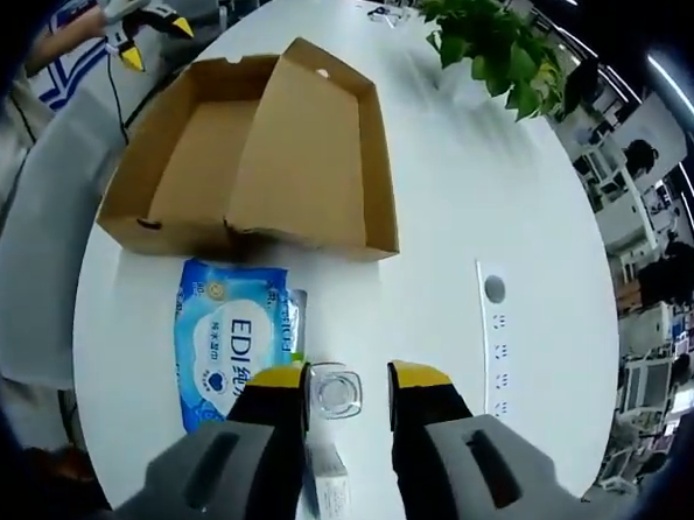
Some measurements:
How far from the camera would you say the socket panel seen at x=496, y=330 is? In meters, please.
It's roughly 0.275 meters from the lens.
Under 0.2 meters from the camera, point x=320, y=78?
No
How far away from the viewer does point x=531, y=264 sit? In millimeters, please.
It's about 326 millimeters away.
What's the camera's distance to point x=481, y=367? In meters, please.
Maybe 0.255 meters.
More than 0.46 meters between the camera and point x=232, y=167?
No
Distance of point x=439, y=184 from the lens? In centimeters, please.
33.5 centimeters.
